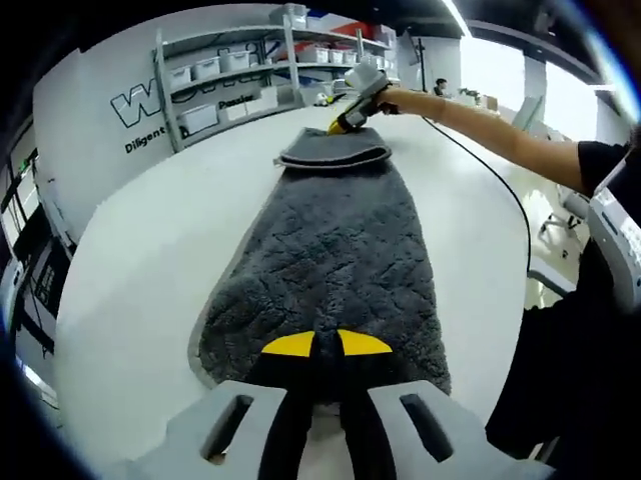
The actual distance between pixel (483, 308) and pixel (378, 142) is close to 12 in.
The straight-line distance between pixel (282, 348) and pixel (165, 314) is 5 in.
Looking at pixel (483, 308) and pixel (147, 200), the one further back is pixel (147, 200).
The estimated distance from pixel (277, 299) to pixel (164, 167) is 32 in.
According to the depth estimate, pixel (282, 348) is 3 in from the camera.
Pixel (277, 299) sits 5 in from the camera.
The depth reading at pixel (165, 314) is 6 in.
